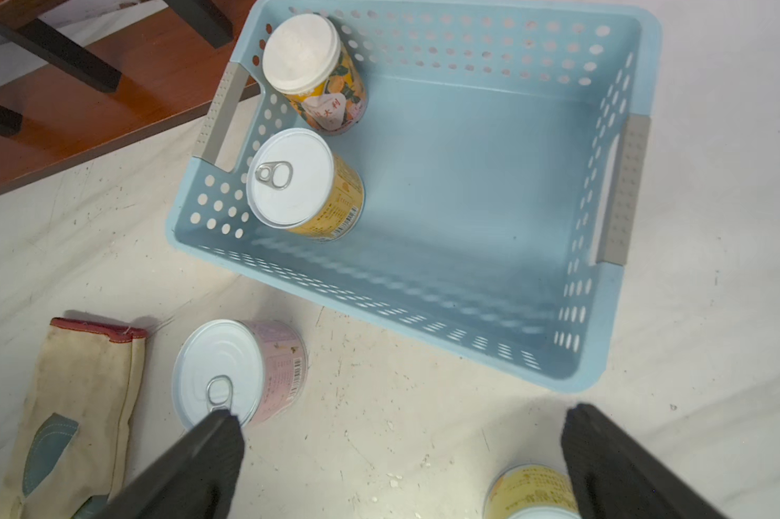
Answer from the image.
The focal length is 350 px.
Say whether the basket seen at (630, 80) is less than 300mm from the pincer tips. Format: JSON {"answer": true}
